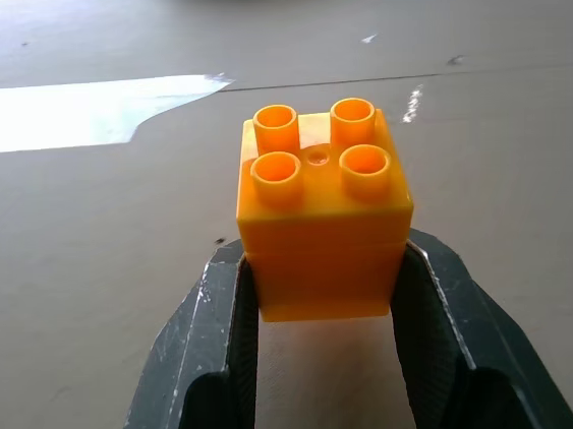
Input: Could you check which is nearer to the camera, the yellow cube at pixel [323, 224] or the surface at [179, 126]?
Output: the yellow cube at pixel [323, 224]
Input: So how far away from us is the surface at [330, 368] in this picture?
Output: roughly 0.086 meters
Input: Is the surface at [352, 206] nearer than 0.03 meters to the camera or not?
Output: no
